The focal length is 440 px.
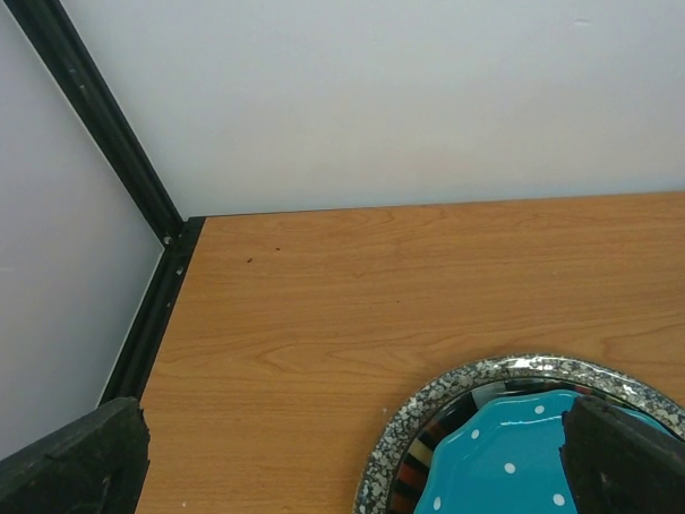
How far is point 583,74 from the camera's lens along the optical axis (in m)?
0.41

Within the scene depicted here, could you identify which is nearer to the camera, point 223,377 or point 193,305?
point 223,377

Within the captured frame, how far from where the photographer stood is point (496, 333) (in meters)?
0.41

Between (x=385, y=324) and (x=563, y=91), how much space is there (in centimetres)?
28.4

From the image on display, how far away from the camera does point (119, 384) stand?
1.471ft

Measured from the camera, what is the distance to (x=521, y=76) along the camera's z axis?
1.373ft

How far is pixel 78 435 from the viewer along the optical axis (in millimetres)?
74

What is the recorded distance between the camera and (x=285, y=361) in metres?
0.41

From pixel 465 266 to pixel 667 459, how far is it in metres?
0.41

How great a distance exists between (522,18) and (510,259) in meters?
0.22

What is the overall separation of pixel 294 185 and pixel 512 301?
0.918 ft

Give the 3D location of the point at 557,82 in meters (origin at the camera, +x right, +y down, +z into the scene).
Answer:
(0.205, -0.167, 0.420)

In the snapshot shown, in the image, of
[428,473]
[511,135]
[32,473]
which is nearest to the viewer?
[32,473]

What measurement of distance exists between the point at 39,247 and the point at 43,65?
0.17 meters

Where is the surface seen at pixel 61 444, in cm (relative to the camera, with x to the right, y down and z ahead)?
(-4.5, 3.0, 7.0)

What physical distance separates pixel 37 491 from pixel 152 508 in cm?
33.8

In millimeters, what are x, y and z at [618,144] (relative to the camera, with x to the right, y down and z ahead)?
(294, -120, 467)

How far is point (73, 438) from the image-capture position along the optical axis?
2.84 inches

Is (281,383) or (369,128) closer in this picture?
(281,383)

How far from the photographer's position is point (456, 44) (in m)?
0.40

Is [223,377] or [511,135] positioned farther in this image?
[511,135]

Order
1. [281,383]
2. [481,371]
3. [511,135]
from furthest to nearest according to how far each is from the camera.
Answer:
[511,135], [281,383], [481,371]

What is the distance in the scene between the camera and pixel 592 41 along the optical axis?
0.39m
